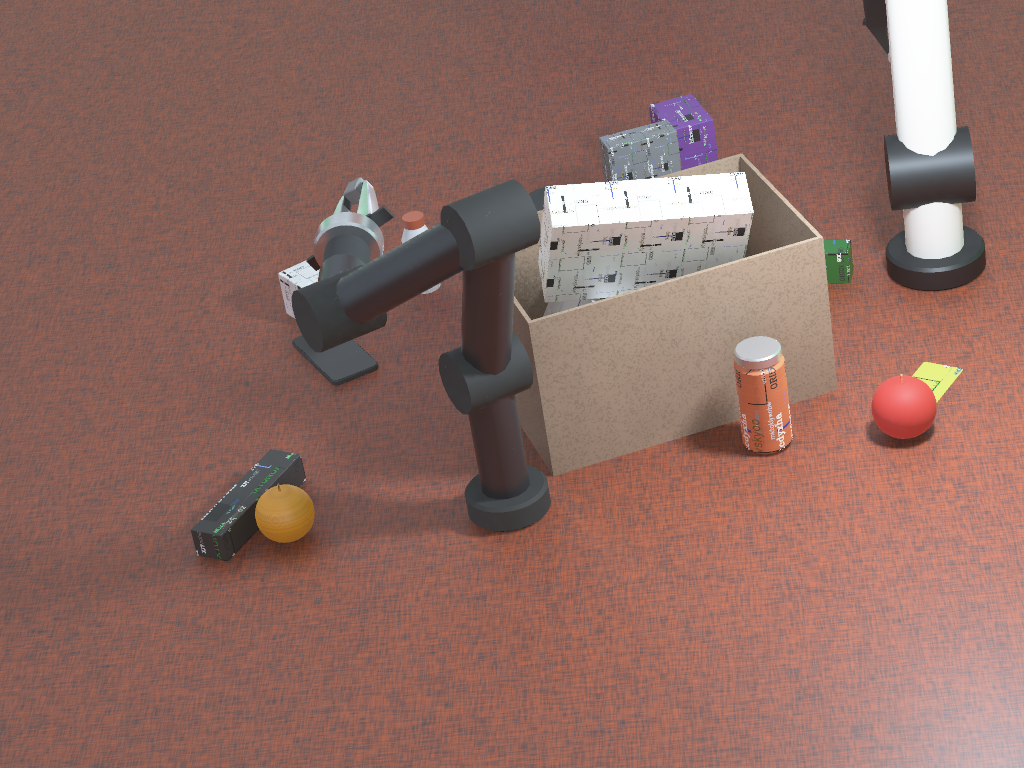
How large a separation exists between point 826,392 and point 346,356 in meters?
0.660

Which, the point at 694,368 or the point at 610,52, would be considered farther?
the point at 610,52

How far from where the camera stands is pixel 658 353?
3.251 m

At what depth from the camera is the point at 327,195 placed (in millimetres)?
4016

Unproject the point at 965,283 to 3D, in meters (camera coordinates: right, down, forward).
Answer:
(0.597, -0.132, 3.526)

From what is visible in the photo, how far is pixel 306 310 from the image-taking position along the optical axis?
3058mm

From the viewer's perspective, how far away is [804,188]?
3.820 meters

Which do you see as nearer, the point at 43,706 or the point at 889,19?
the point at 43,706

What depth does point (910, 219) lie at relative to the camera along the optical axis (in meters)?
3.517

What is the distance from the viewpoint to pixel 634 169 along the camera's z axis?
364.0cm

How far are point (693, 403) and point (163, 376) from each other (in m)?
0.770

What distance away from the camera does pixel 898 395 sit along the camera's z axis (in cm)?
320.7

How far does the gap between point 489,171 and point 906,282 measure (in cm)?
74.9

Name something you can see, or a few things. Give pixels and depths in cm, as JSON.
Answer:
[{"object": "phone", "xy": [338, 361], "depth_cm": 358.1}]

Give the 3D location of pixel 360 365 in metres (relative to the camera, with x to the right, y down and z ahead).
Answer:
(-0.202, -0.025, 3.564)

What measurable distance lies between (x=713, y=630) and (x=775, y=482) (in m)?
0.290

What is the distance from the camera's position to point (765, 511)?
3160mm
